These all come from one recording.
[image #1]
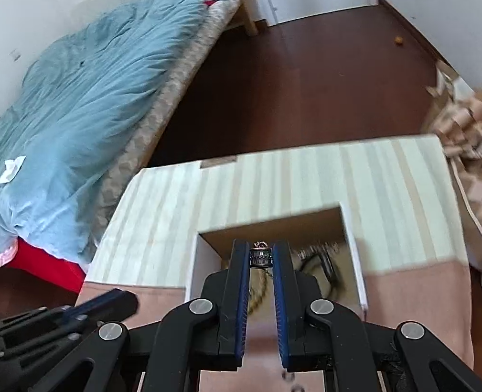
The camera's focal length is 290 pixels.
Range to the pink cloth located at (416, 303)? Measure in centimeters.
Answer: 26.9 cm
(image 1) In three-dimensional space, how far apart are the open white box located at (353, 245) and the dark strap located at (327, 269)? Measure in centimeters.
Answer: 4.9 cm
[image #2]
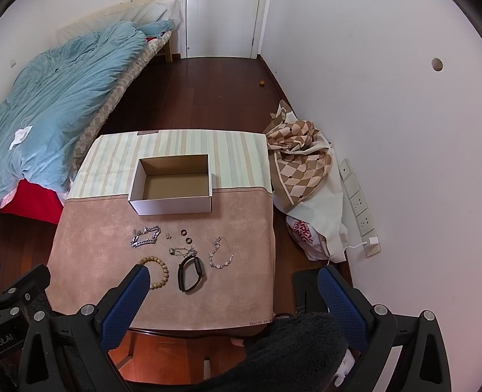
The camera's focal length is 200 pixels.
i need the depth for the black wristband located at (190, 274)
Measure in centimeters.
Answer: 38.6 cm
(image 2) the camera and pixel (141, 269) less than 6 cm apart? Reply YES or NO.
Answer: NO
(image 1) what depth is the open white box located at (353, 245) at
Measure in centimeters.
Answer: 27.0 cm
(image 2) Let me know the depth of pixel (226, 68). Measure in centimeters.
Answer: 189.4 cm
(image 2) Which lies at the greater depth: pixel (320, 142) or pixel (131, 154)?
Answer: pixel (320, 142)
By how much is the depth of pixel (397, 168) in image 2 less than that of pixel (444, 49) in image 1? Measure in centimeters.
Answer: 47.1 cm
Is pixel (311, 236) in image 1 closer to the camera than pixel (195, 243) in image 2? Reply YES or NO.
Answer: YES
